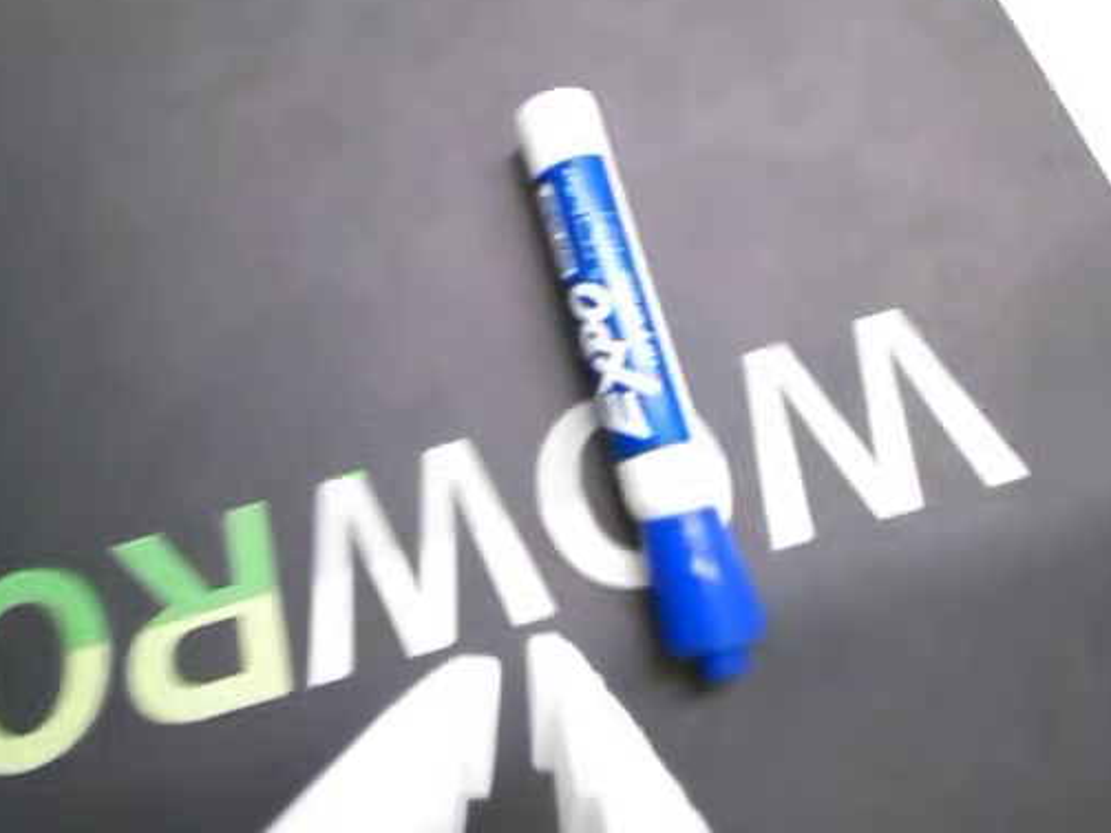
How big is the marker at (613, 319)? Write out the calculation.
Real size: about 11.7 cm
Opposite edges: (540, 93), (729, 678)
Apparent size = sqrt((729 - 540)^2 + (678 - 93)^2) = 615 px
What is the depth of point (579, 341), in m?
0.16
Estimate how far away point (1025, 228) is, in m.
0.16
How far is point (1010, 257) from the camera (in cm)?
15.6
